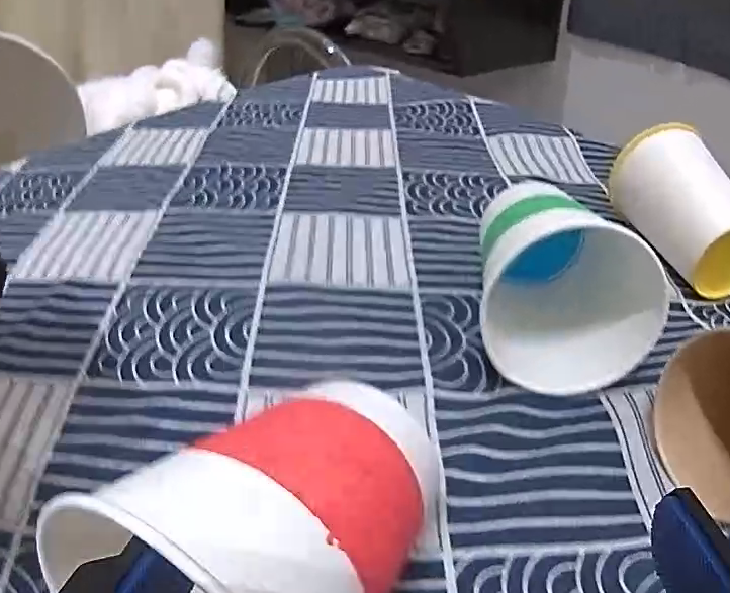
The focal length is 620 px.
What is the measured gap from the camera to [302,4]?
1141 mm

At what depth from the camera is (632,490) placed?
0.20 meters

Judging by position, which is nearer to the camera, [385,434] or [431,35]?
[385,434]

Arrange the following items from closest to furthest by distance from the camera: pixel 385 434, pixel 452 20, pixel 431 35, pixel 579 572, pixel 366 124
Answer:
pixel 385 434, pixel 579 572, pixel 366 124, pixel 452 20, pixel 431 35

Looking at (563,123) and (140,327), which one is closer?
(140,327)

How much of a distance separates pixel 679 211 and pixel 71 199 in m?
0.38

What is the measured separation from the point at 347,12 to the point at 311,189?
84.8 cm

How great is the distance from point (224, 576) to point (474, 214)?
12.06 inches

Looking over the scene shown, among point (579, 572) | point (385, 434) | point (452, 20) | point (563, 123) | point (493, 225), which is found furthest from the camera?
point (563, 123)

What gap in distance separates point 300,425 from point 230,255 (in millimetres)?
197

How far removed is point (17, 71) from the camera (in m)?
0.70

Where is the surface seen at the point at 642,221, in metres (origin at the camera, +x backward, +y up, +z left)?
(-0.338, 0.046, -0.161)

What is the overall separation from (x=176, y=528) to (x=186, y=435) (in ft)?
0.41

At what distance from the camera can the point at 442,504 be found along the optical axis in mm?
199

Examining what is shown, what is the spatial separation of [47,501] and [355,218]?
0.769 ft

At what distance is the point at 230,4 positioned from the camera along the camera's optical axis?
1216mm

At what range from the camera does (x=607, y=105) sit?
1.05 meters

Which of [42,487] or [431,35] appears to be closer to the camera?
[42,487]

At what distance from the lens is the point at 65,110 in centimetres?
74.2

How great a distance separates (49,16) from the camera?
3.271ft

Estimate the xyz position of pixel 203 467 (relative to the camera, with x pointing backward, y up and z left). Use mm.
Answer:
(-119, -34, 33)

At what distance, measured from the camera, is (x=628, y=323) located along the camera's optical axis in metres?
0.25

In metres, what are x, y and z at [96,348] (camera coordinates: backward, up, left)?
(-0.261, -0.022, 0.121)
